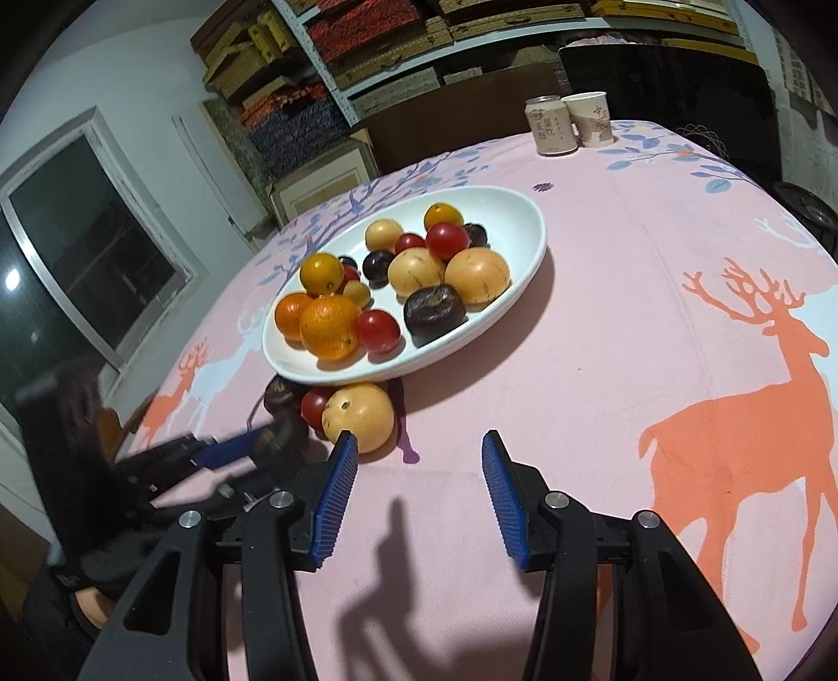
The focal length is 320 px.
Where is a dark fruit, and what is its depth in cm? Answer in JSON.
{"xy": [434, 310], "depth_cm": 19.3}
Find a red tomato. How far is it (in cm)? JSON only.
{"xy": [379, 334], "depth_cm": 20.2}
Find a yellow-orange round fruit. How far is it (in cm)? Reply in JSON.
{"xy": [327, 322], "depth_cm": 20.6}
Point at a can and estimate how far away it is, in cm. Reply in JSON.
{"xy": [548, 114], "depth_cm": 32.9}
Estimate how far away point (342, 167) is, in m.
1.242
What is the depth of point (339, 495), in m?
0.091
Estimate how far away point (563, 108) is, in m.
0.321
